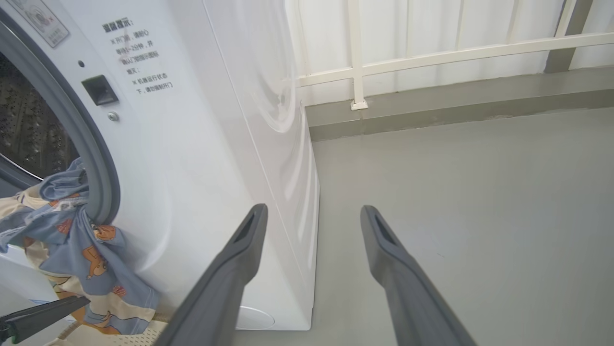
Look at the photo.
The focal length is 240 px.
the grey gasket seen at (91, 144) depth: 21.2 centimetres
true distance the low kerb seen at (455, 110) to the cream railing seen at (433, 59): 19.9 centimetres
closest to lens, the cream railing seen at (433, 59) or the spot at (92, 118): the spot at (92, 118)
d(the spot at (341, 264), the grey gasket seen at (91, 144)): 46.7 centimetres
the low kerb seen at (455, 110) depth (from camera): 83.2 centimetres
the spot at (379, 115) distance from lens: 88.0 centimetres
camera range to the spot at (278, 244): 28.0 centimetres
